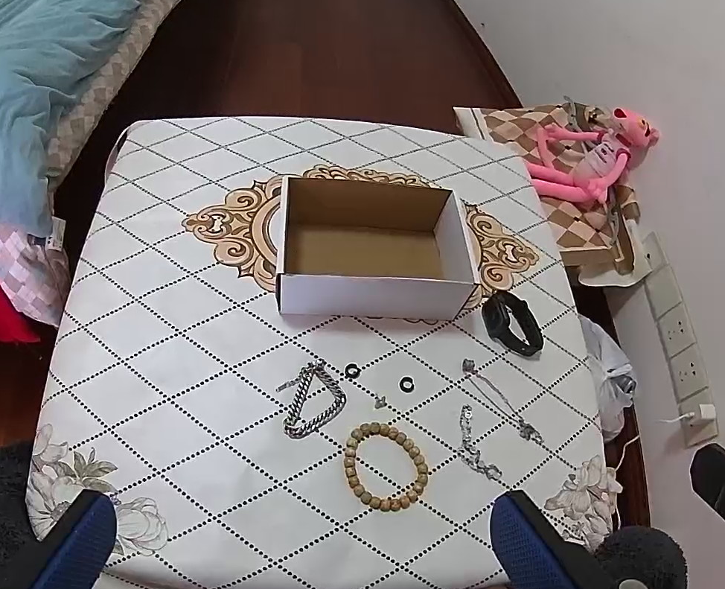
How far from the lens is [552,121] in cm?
104.8

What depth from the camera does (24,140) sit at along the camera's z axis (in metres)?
0.424

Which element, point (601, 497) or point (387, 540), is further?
point (601, 497)

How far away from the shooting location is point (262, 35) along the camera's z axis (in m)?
1.597

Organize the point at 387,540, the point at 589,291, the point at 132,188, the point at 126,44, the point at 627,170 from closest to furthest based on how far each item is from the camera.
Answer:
the point at 387,540
the point at 132,188
the point at 126,44
the point at 627,170
the point at 589,291

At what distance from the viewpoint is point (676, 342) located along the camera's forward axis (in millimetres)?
775

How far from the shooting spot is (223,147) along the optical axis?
1.841 ft

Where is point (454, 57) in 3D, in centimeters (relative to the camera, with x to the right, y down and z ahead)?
(40.8, -99.9, 171.8)

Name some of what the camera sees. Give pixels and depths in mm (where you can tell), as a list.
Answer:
- heavy silver chain [313, 401]
- counter [164, 391]: 382 mm
- wooden bead bracelet [387, 465]

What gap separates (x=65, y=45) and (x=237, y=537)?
2.339 feet

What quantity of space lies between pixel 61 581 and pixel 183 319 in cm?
38.1

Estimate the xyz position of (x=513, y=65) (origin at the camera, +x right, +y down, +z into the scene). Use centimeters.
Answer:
(56.8, -84.5, 146.8)

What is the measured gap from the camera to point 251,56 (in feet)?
4.901

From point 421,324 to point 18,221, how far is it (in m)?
0.499

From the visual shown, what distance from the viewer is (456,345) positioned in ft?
1.509

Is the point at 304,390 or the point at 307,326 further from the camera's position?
the point at 307,326

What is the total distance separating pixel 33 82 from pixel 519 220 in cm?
67.1

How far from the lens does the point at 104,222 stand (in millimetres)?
471
